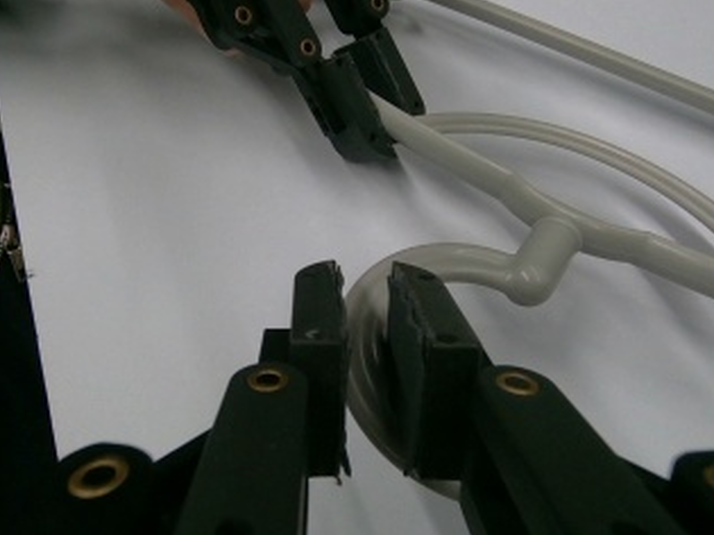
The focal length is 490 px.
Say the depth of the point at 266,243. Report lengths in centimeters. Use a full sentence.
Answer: The point at 266,243 has a depth from the camera of 18.2 cm.
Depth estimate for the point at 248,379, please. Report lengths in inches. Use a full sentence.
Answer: The point at 248,379 has a depth from the camera of 2.7 in.
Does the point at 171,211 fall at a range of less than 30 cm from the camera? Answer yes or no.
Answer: yes
